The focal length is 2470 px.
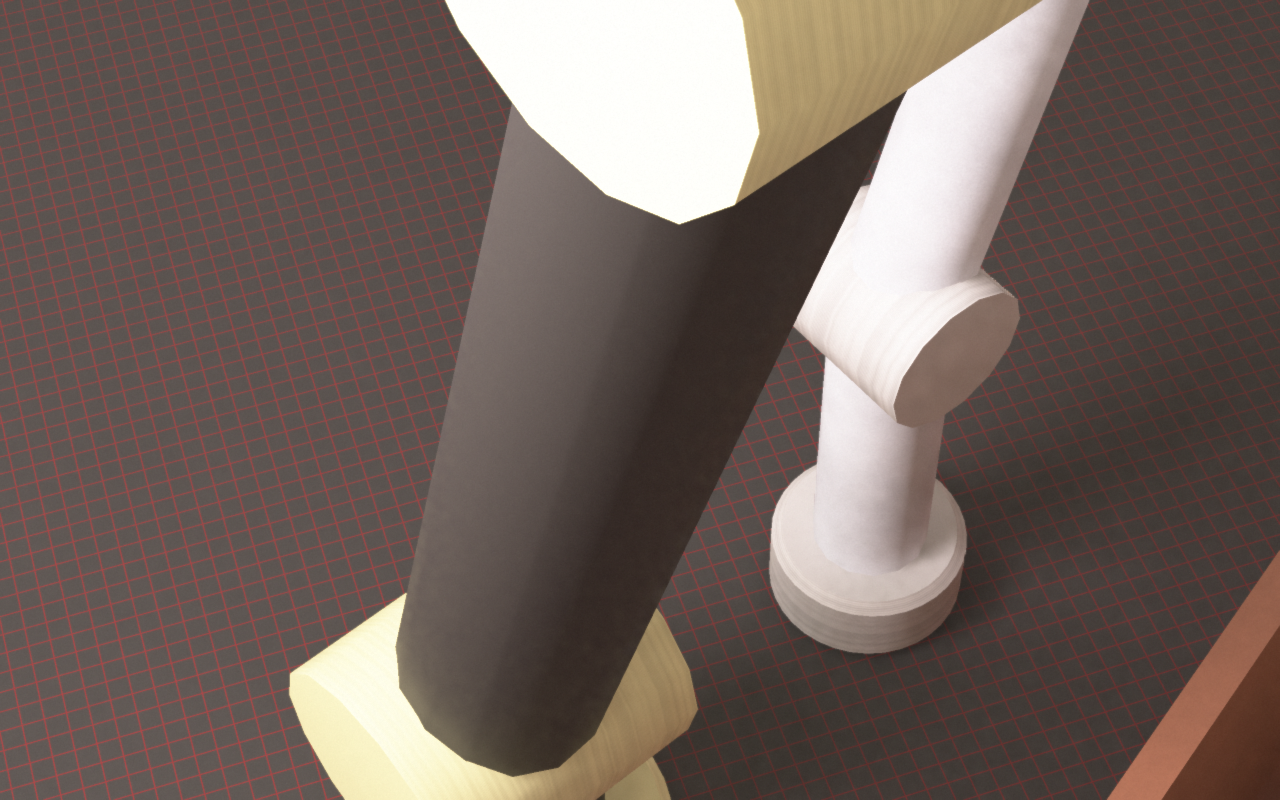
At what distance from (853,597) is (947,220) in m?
0.194

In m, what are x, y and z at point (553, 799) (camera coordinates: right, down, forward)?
(-0.027, 0.124, 0.768)

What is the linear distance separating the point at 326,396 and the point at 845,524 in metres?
0.242

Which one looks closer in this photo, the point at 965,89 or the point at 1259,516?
the point at 965,89

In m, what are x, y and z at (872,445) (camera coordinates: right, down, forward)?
(0.081, 0.016, 0.863)

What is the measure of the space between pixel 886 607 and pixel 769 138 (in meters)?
0.581

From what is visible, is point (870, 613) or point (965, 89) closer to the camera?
point (965, 89)

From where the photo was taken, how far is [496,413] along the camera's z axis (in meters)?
0.545

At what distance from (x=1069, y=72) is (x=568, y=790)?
0.503m

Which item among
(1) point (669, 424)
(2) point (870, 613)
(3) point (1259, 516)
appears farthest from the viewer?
(3) point (1259, 516)

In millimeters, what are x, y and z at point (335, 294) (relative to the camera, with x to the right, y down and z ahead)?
(-131, -45, 1058)

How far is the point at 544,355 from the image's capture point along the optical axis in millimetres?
506

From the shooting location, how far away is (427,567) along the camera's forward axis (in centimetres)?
65.7

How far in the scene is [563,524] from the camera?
1.873 ft

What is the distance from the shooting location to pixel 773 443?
1.009 m

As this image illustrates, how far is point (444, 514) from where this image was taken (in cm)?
61.9

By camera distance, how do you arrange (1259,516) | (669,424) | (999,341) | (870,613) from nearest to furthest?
(669,424) < (999,341) < (870,613) < (1259,516)

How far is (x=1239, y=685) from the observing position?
68.8 cm

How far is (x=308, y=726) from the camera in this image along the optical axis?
803mm

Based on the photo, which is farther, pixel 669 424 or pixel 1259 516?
pixel 1259 516

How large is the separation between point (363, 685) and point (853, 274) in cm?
21.0

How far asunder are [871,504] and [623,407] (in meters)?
0.392

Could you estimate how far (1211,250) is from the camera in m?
1.067
